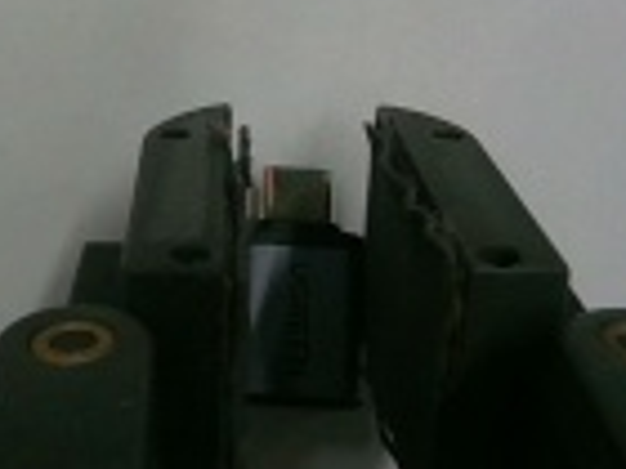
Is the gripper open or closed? Open
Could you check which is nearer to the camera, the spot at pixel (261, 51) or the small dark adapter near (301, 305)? the small dark adapter near (301, 305)
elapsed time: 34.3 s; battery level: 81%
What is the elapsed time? 34.3 s
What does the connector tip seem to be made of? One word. Metal
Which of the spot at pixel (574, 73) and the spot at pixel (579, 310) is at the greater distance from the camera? the spot at pixel (574, 73)
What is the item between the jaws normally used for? Connecting electronic devices
